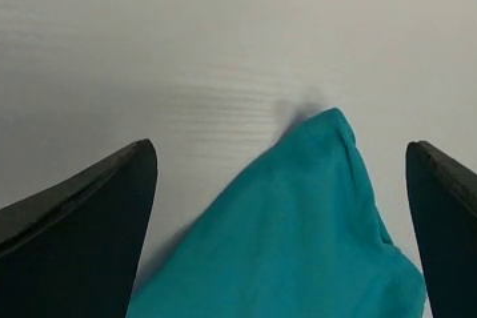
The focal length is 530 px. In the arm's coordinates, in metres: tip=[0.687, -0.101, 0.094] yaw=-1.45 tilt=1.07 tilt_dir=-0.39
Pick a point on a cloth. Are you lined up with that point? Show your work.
Cloth: at (289, 300)
Going straight down, the gripper lands at: (166, 130)
Gap right in the picture ≈ 0.065 m
Gap up in the picture ≈ -0.084 m
Picture right, in the arm's axes = (cos(yaw), sin(yaw)) = (cos(-1.45), sin(-1.45)) = (0.121, -0.993)
Picture up, in the arm's axes = (-sin(yaw), cos(yaw)) = (0.993, 0.121)
Move = gap right · picture right + gap up · picture up = 0.065 · (0.121, -0.993) + (-0.084) · (0.993, 0.121) = (-0.076, -0.075) m
New position = tip + move = (0.687, -0.101) + (-0.076, -0.075) = (0.611, -0.176) m
Distance to move = √((-0.076)² + (-0.075)²) = 0.107 m
Lined up (within 0.02 m)? 0.107 ≥ 0.02, so no
